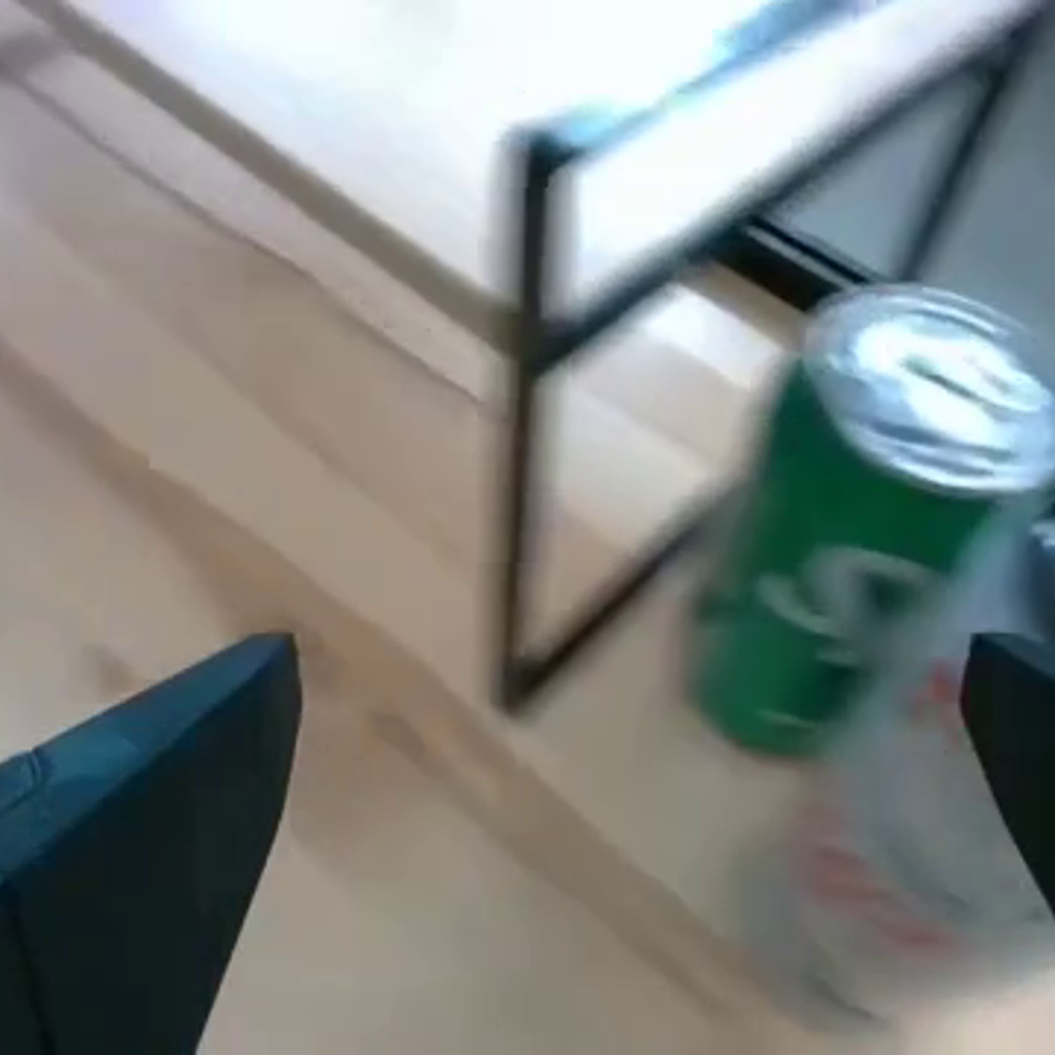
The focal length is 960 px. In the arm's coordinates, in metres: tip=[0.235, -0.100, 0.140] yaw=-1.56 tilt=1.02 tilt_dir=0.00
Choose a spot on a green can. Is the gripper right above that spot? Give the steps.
Green can: pixel (865, 514)
Going straight down, the gripper lands at: (599, 990)
Error right in the image ≈ 0.047 m
Error up in the image ≈ 0.059 m
Image right, in the arm's axes = (cos(yaw), sin(yaw)) = (cos(-1.56), sin(-1.56)) = (0.011, -1.000)
Image up, in the arm's axes = (-sin(yaw), cos(yaw)) = (1.000, 0.011)
Move = error right · image right + error up · image up = 0.047 · (0.011, -1.000) + 0.059 · (1.000, 0.011) = (0.060, -0.046) m
New position = tip + move = (0.235, -0.100) + (0.060, -0.046) = (0.295, -0.146) m
Distance to move = √(0.060² + (-0.046)²) = 0.076 m
Lined up (within 0.02 m)? 0.076 ≥ 0.02, so no
